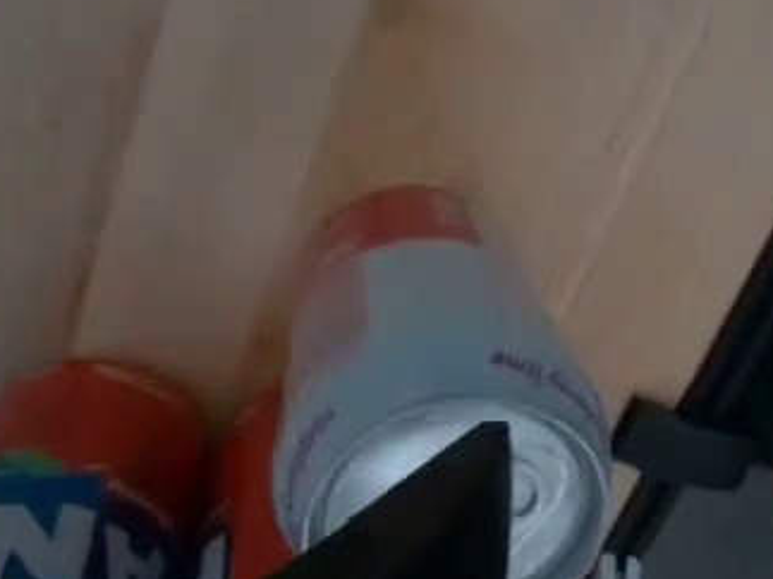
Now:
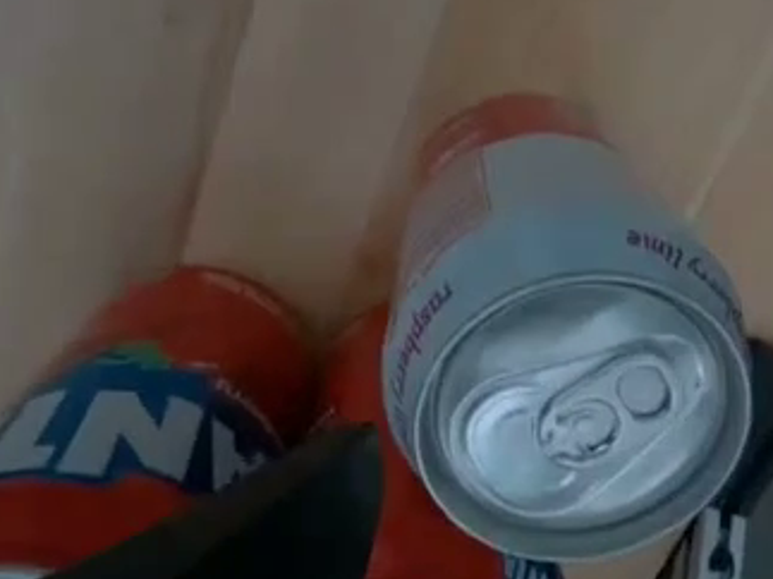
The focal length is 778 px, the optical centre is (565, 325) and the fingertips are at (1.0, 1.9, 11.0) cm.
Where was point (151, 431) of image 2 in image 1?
[43, 544]
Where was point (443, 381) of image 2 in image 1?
[329, 499]
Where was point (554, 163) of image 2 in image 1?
[427, 276]
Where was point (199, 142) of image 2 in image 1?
[87, 235]
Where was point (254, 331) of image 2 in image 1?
[147, 423]
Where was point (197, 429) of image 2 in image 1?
[91, 535]
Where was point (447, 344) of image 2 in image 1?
[330, 464]
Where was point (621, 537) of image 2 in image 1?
out of view
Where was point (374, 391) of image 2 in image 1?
[267, 496]
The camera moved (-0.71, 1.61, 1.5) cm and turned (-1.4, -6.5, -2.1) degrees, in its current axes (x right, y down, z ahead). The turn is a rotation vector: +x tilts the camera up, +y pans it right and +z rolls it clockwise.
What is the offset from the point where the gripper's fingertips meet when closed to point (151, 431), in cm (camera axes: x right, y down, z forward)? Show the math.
In image 1: (43, 544)
Lens distortion: small
Without the rotation = (43, 544) rotated by (1.4, 6.5, 2.1) degrees = (158, 494)
Shift in y = 494 - 431 = 63 px
Pixels from centre = 494 - 325 = 169 px
Depth = (focal length * move down - pixels from centre * move ahead) / shift = (778 * 1.61 - 169 * 1.5) / 63 = (1252.58 - 253.5) / 63 = 999.08 / 63 = 15.9 cm
Right of the camera = (x - centre x) * depth / focal length = (151 - 565) * 15.9 / 778 = -8.5 cm
Down from the camera = (y - centre y) * depth / focal length = (431 - 325) * 15.9 / 778 = 2.2 cm
From the fingertips = (right, down, depth) - fingertips = (-8.5, 2.2, 15.9) - (1.0, 1.9, 11.0) = (-9.5, 0.3, 4.9) cm
Is that point where the fingertips would close? no
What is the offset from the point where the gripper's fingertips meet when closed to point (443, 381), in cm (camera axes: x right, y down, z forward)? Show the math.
In image 1: (329, 499)
Lens distortion: small
Without the rotation = (329, 499) rotated by (1.4, 6.5, 2.1) degrees = (418, 468)
Shift in y = 468 - 381 = 87 px
Pixels from centre = 468 - 325 = 143 px
Depth = (focal length * move down - pixels from centre * move ahead) / shift = (778 * 1.61 - 143 * 1.5) / 87 = (1252.58 - 214.5) / 87 = 1038.08 / 87 = 11.9 cm
Right of the camera = (x - centre x) * depth / focal length = (443 - 565) * 11.9 / 778 = -1.9 cm
Down from the camera = (y - centre y) * depth / focal length = (381 - 325) * 11.9 / 778 = 0.9 cm
From the fingertips = (right, down, depth) - fingertips = (-1.9, 0.9, 11.9) - (1.0, 1.9, 11.0) = (-2.9, -1.0, 0.9) cm
Is that point where the fingertips would close? maybe
